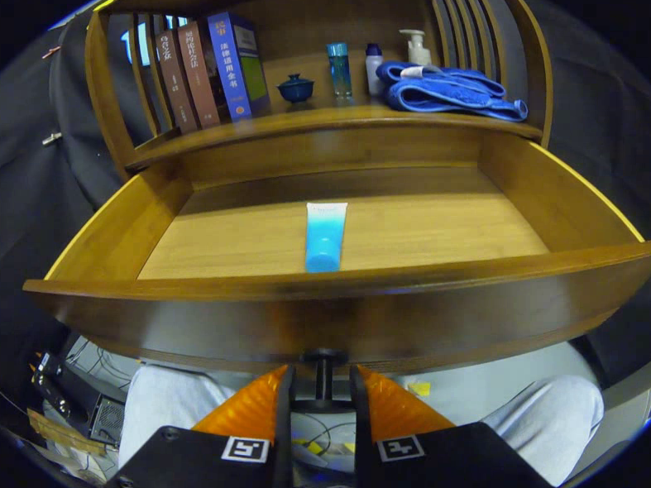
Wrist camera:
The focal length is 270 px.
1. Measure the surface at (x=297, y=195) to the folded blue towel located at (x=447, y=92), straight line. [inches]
9.6 inches.
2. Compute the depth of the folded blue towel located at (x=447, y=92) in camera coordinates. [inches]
9.6 inches.
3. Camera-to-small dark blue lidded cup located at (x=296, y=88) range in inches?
16.0 inches.
